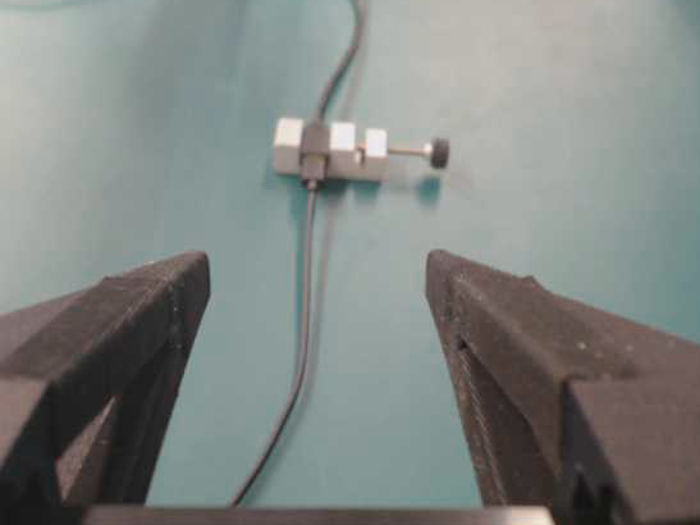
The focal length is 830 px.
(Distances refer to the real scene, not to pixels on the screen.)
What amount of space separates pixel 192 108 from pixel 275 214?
4.01 inches

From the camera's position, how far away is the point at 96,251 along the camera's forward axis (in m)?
0.404

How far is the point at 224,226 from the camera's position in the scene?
1.414 ft

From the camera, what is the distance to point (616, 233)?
1.530 ft

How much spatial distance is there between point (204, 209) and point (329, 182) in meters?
0.072

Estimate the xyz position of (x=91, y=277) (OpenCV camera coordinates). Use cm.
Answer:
(-12.3, 0.7, 39.2)

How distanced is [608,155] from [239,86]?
0.230m

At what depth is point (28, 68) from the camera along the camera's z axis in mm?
503

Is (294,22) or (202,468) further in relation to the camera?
(294,22)

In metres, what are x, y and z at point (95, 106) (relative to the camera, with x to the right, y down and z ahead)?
(-0.150, -0.092, 0.486)

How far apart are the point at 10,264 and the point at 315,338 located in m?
0.148

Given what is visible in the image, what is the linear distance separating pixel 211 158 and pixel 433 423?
0.196 m

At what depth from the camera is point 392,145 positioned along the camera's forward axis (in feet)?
1.614

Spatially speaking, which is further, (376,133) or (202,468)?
(376,133)

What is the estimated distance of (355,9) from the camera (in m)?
0.598

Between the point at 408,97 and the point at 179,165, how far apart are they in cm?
15.6

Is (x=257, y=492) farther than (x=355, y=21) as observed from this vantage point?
No

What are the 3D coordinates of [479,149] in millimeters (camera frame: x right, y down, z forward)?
(77, -68, 501)

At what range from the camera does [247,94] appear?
512 millimetres

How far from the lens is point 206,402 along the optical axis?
36.2 cm

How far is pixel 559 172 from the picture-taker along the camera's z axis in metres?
0.497
